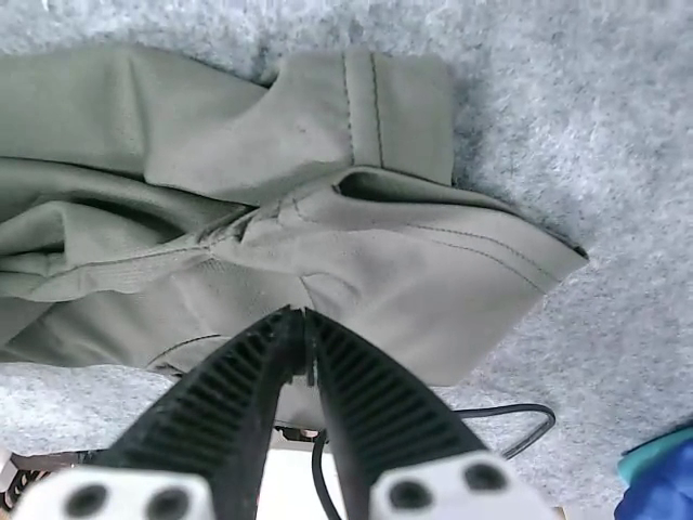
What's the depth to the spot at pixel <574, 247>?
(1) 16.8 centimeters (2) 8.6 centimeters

(1)

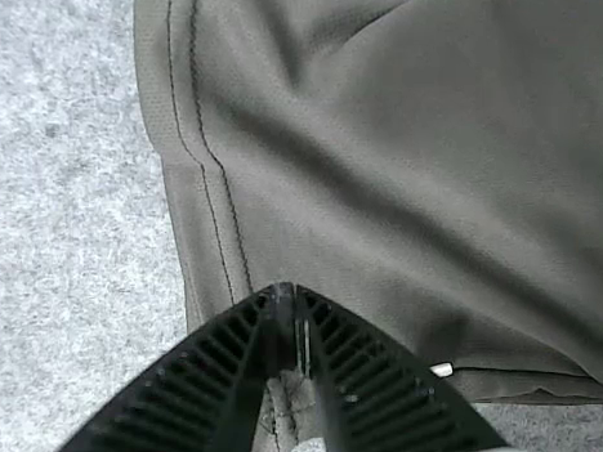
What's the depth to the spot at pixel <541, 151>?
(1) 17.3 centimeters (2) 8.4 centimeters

(1)

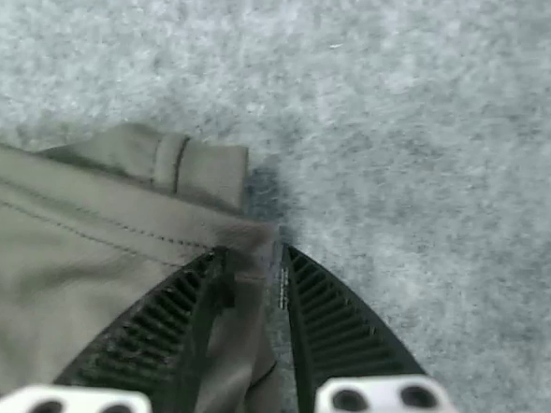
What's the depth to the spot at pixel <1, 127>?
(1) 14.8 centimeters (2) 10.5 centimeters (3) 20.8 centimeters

(1)

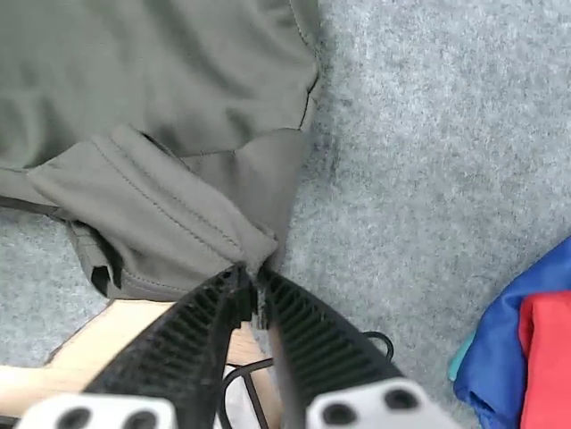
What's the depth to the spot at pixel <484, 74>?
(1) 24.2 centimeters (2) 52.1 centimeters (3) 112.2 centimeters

(1)

